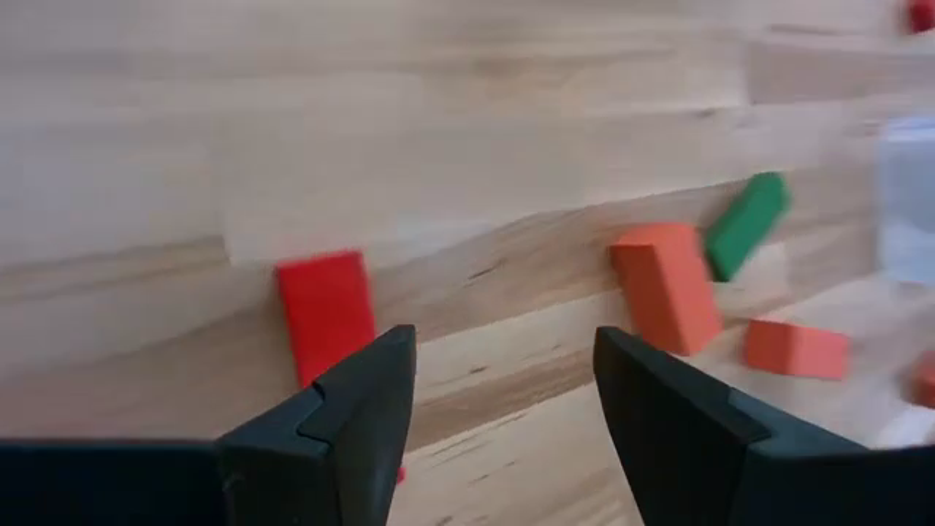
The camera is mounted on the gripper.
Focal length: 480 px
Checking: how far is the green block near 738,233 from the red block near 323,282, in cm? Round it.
22 cm.
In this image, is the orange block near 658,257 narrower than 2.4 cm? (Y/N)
N.
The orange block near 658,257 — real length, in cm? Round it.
6 cm.
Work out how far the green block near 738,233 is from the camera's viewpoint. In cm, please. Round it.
26 cm.
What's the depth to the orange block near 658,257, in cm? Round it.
22 cm.
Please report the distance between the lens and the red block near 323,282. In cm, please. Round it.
17 cm.
